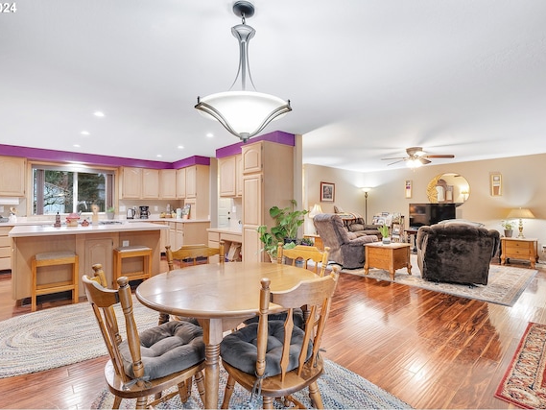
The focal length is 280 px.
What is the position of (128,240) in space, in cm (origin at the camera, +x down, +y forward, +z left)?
(51, 410, 208)

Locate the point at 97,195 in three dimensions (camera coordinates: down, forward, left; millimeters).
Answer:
(-226, 6748, 4135)

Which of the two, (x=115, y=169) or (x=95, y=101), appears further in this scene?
(x=115, y=169)

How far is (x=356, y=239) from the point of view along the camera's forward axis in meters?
5.17

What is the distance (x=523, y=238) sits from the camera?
224 inches

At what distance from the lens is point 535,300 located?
3465mm

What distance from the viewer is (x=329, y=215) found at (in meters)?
5.11

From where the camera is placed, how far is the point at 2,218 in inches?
216

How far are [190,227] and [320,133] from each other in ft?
11.5

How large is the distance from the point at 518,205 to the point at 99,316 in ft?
26.1

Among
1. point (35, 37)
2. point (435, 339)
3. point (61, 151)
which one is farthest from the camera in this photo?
point (61, 151)

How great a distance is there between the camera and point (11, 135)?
4.65 metres

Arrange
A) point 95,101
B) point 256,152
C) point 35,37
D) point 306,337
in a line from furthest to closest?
point 256,152 → point 95,101 → point 35,37 → point 306,337

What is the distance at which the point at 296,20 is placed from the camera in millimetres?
1790

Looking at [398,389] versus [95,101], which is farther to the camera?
[95,101]

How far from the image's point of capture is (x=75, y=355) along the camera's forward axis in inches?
88.3

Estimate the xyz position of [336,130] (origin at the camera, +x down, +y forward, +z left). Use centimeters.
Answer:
(-114, 427, -97)

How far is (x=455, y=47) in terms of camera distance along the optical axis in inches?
81.2

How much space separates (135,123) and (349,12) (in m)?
3.29

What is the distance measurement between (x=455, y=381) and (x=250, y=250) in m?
2.94

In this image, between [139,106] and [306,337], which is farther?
[139,106]

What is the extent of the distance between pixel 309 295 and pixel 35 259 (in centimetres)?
347

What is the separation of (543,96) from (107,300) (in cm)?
427
